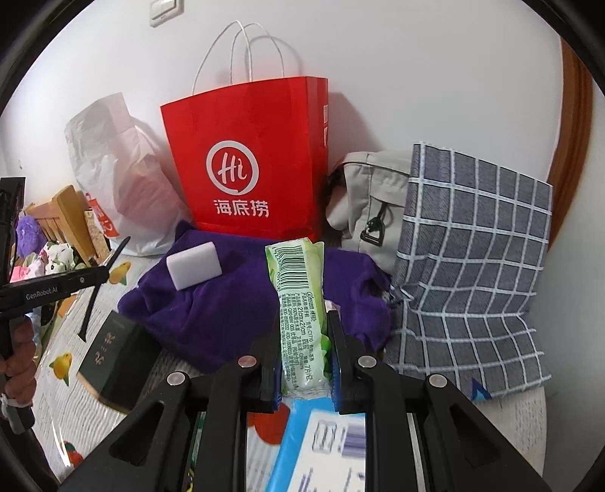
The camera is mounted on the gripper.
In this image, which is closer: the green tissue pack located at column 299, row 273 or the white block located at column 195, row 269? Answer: green tissue pack
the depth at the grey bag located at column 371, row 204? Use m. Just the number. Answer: 0.306
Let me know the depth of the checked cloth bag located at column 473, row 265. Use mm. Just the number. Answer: 242
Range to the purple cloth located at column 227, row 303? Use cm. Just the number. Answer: 31.7
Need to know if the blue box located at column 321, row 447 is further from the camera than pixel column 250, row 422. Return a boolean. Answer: False
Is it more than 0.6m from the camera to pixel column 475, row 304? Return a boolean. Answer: False
